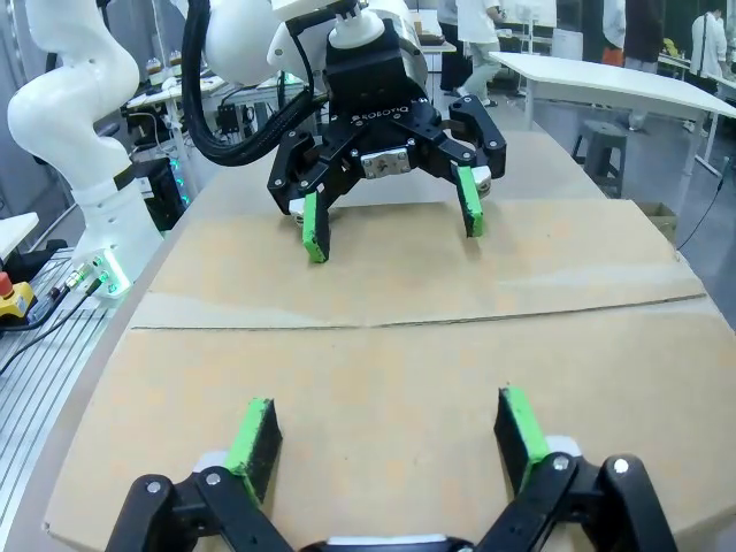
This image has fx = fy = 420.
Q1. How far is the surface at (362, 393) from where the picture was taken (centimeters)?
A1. About 15.5 cm from the camera.

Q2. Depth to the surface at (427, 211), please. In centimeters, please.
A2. I'd estimate 28.1 cm.

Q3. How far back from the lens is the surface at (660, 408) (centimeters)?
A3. Depth: 13.2 cm.

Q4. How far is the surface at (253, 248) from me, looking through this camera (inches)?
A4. Approximately 10.3 in.

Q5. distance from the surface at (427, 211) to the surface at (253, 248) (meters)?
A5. Close to 0.119 m.

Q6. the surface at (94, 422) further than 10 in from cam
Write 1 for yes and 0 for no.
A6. 0

